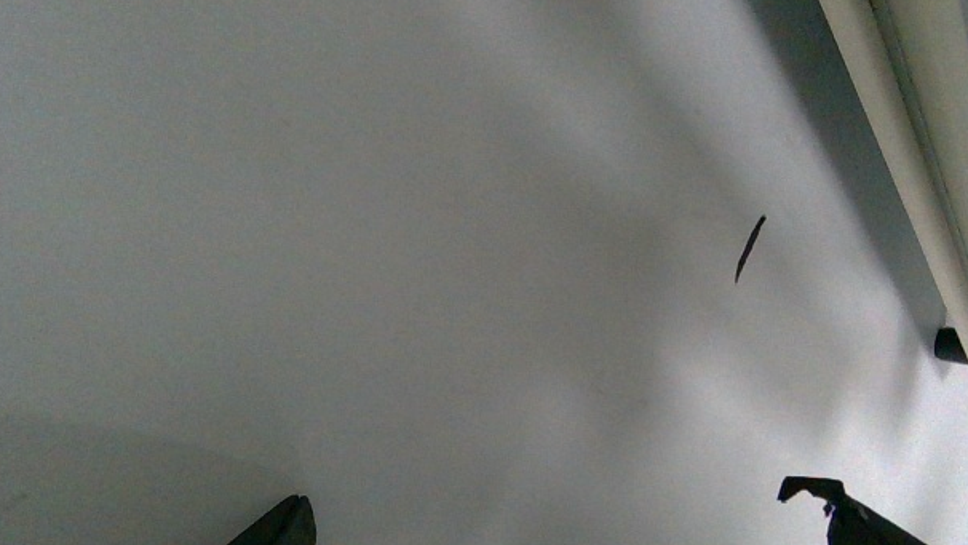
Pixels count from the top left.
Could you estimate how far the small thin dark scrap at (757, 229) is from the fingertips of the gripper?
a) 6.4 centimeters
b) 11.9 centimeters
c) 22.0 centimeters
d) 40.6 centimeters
b)

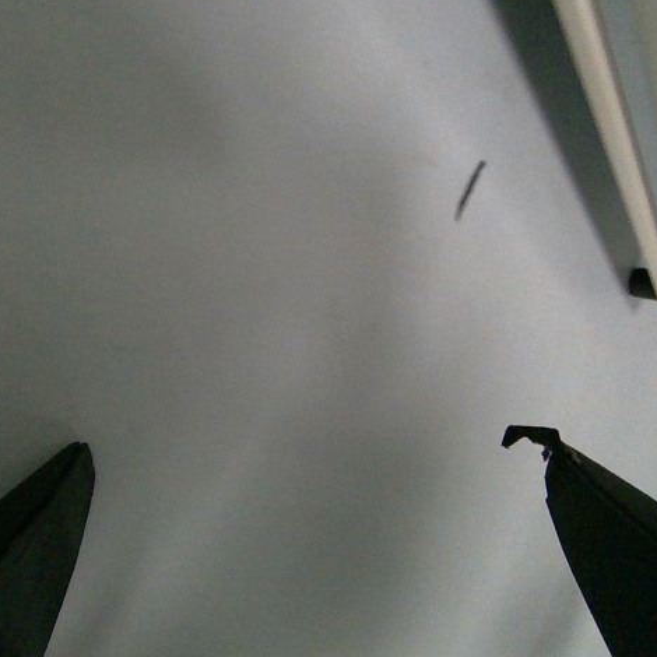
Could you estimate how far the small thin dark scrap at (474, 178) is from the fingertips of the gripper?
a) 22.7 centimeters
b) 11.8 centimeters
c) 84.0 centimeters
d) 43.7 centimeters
b)

